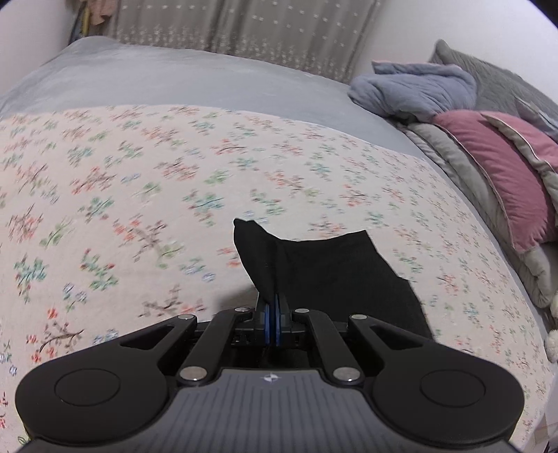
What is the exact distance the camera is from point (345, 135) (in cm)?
57.4

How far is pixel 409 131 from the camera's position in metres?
0.819

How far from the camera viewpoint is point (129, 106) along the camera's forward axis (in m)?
0.393

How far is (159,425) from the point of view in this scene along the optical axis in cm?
4.2

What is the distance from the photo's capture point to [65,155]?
0.865ft

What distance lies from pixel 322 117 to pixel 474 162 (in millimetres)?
477

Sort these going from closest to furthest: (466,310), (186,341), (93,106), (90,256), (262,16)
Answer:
(186,341) < (90,256) < (466,310) < (93,106) < (262,16)

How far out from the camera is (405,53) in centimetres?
144.2

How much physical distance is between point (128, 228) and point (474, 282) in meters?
0.490

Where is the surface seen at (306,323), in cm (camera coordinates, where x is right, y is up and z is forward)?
(1.4, -3.3, 9.7)

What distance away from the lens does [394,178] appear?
1.628 feet

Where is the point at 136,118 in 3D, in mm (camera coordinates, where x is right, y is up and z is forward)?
(-225, 201, 368)

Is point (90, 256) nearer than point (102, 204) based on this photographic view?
Yes

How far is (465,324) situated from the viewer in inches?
10.12

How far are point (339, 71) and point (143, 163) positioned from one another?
7.706ft

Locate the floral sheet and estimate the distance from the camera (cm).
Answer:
(140, 181), 27.0 cm

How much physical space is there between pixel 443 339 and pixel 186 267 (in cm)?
28.7

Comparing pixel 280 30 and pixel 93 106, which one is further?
pixel 280 30
